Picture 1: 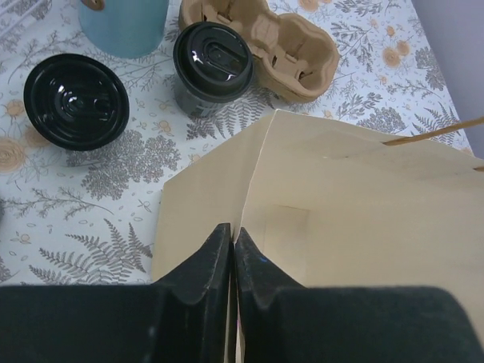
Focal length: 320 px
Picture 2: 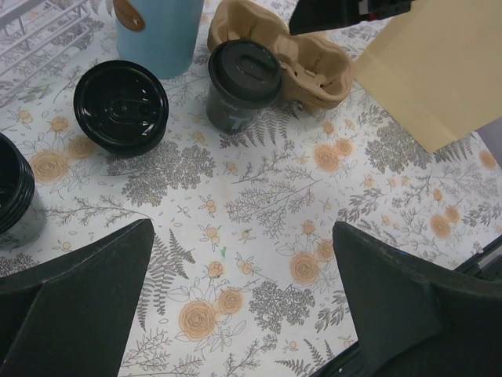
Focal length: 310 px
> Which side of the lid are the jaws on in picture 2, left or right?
Right.
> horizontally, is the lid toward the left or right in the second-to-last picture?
Left.
